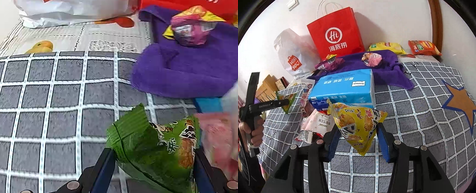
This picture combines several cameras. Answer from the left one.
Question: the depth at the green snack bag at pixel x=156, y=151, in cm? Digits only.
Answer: 9.2

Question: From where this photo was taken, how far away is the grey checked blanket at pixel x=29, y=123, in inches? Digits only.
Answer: 7.2

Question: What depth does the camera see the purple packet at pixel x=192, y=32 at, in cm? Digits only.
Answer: 24.2

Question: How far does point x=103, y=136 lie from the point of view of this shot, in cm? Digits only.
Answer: 17.8

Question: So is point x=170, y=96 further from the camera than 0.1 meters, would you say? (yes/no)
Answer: yes

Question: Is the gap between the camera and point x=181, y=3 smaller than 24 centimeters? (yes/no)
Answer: no

